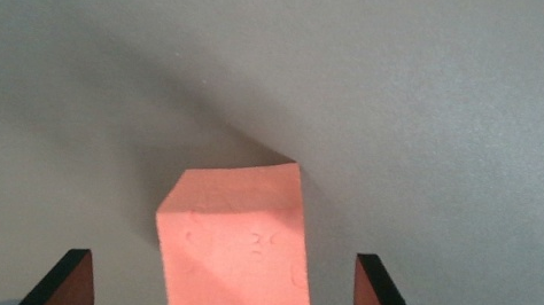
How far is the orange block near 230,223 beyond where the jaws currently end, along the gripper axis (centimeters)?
1.7 centimeters
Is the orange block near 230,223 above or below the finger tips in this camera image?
above
